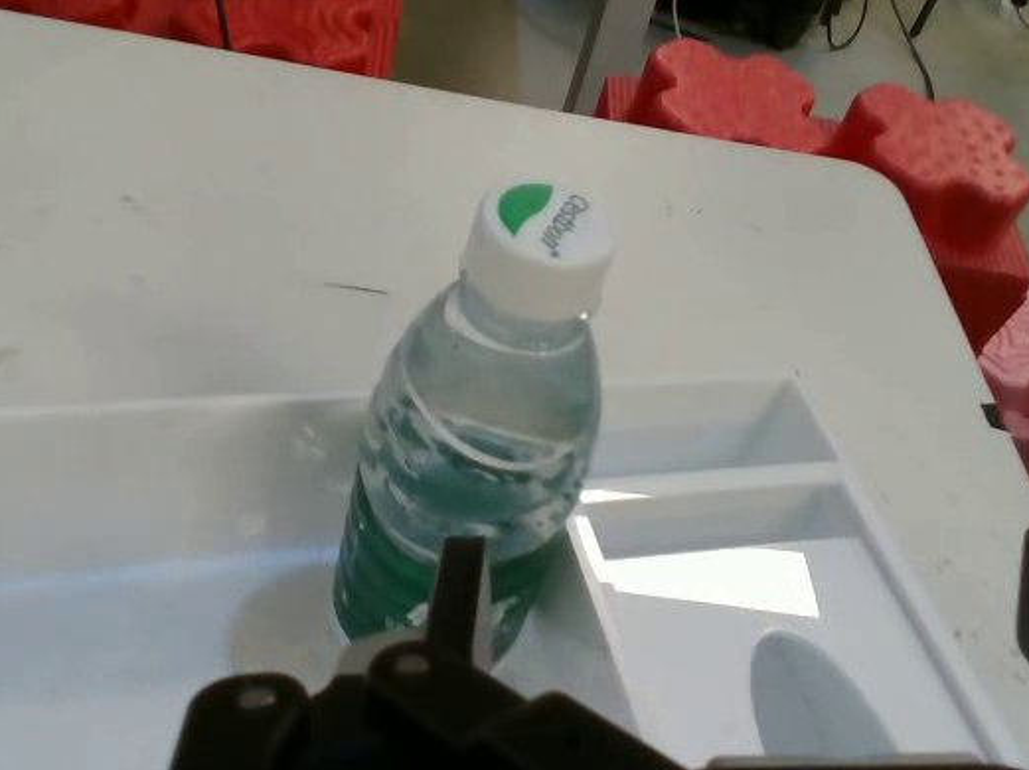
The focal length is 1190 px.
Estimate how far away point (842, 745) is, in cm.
33.7
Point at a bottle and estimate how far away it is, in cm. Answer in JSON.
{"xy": [482, 415], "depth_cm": 28.2}
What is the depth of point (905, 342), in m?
0.578
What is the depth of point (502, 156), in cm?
60.7
